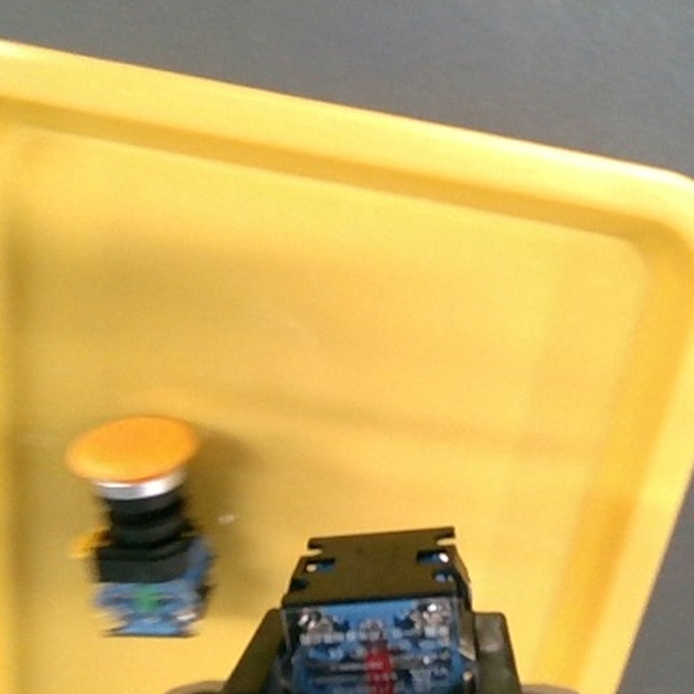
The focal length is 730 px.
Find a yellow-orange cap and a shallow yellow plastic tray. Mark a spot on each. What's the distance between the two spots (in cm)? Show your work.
Yellow-orange cap: pixel (130, 450), depth ≈ 24.6 cm
Shallow yellow plastic tray: pixel (409, 326), depth ≈ 25.4 cm
Gap across the image ≈ 10.3 cm
Depth gap = 25.4 - 24.6 = 0.8 cm
Straight-line distance = √(gap across the image² + depth gap²) = √(10.3² + 0.8²) = 10.3 cm
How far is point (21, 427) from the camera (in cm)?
26.7
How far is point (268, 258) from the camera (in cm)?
24.6
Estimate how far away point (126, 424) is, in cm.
25.8
